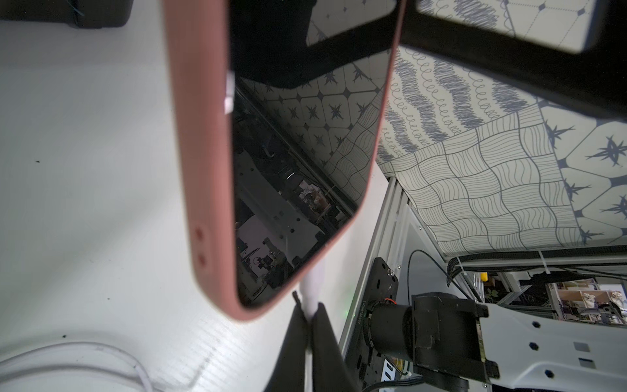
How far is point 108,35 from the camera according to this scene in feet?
0.631

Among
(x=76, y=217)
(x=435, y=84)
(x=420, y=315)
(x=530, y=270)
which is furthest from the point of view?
(x=530, y=270)

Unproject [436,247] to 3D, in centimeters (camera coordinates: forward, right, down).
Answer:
(57.2, 32.9, 13.7)

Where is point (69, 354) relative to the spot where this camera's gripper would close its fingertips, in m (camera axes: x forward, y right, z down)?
(0.043, -0.153, 0.047)

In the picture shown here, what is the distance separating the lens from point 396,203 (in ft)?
1.593

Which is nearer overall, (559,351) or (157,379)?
(157,379)

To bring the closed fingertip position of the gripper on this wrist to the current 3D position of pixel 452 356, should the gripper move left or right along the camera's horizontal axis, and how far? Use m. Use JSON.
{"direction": "right", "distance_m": 0.149}

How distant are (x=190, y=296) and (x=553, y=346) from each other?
12.55 inches

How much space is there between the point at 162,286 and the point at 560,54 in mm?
262

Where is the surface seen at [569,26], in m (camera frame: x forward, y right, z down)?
(0.265, 0.314, -0.187)

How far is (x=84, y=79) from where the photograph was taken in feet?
0.571

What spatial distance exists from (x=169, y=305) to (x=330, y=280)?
19.2 cm

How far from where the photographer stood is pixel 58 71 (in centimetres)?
16.5

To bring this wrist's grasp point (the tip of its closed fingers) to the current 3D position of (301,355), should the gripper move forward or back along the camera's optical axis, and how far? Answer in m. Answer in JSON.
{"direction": "back", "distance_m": 0.029}

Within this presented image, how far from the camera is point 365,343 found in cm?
30.3

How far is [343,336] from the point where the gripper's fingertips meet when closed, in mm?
245

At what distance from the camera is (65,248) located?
14.8cm

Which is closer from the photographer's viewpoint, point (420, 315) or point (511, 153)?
point (420, 315)

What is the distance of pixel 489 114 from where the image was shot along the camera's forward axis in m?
0.356

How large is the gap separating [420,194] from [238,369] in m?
0.469

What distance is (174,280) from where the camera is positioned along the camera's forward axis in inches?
7.27

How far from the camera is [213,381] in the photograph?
187 millimetres

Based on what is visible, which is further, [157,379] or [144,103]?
[144,103]

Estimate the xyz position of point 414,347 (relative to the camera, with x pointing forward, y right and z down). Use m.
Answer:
(0.258, 0.122, 0.173)

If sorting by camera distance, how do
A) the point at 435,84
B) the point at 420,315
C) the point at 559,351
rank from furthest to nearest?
1. the point at 435,84
2. the point at 420,315
3. the point at 559,351

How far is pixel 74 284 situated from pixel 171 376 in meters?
0.094

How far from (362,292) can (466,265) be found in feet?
1.179
